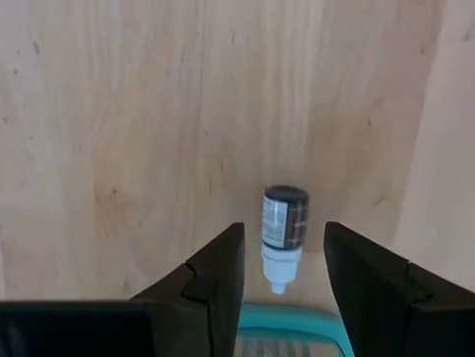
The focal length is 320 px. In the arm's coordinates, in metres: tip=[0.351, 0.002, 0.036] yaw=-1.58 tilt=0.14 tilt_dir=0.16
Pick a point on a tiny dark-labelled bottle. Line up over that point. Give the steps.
Tiny dark-labelled bottle: pixel (284, 226)
Spot straight below the gripper: (280, 211)
Offset right in the picture ~ 0.002 m
Offset up in the picture ~ -0.007 m
Picture right, in the arm's axes = (cos(yaw), sin(yaw)) = (cos(-1.58), sin(-1.58)) = (-0.009, -1.000)
Picture up, in the arm's axes = (-sin(yaw), cos(yaw)) = (1.000, -0.009)
Move = offset right * picture right + offset up * picture up = 0.002 * (-0.009, -1.000) + (-0.007) * (1.000, -0.009) = (-0.007, -0.002) m
Target = tip + move = (0.351, 0.002) + (-0.007, -0.002) = (0.344, 0.000) m
Length of the move = sqrt((-0.007)**2 + (-0.002)**2) = 0.007 m
Lined up to begin with (within 0.02 m)? 0.007 < 0.02, so yes
